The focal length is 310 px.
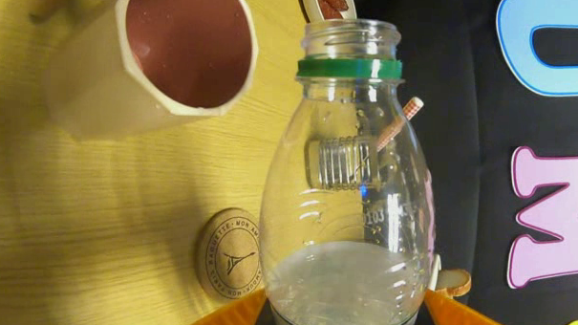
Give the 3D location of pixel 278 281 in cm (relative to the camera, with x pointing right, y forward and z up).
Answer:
(-0.5, 10.5, -4.9)

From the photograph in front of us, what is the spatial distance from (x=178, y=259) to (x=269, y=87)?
26.0cm

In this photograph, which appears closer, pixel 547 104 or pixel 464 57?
pixel 547 104

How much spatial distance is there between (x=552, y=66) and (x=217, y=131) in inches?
25.52

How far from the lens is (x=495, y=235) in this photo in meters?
0.53

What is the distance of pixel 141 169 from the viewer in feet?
0.76

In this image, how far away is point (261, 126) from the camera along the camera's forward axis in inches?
14.66

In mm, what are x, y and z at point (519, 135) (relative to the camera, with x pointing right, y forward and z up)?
(449, 496, 65)

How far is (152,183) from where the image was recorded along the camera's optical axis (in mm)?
238

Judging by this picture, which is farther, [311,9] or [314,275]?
[311,9]

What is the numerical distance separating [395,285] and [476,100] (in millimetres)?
593

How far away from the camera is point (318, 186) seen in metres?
0.09

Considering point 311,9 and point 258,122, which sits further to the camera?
point 311,9

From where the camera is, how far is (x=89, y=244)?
7.03 inches

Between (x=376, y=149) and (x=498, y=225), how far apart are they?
23.79 inches

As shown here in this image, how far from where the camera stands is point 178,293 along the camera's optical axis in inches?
9.05

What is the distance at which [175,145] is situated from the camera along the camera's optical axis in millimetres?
263

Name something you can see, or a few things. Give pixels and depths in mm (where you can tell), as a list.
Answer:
- clear plastic bottle (349, 211)
- cream cup (160, 49)
- round cork coaster (228, 254): 288 mm
- yellow wooden table (45, 211)
